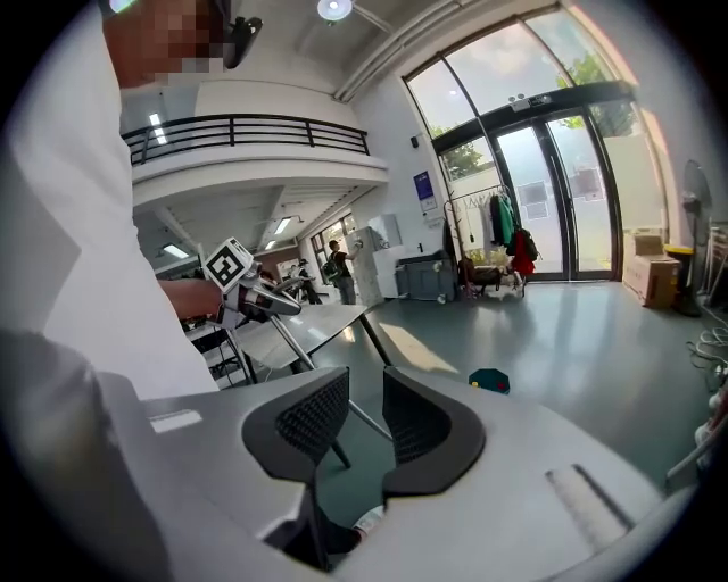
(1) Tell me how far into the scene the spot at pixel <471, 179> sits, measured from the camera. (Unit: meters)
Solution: 2.008 m.
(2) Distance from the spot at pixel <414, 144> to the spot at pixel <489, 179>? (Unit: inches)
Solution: 47.4 in.
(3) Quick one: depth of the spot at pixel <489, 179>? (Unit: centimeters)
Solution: 183.2 cm.
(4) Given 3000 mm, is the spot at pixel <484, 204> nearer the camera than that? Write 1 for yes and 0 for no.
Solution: 1
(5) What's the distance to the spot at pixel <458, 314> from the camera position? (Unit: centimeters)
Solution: 184.9 cm.
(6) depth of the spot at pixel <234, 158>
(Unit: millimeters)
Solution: 1299 mm.
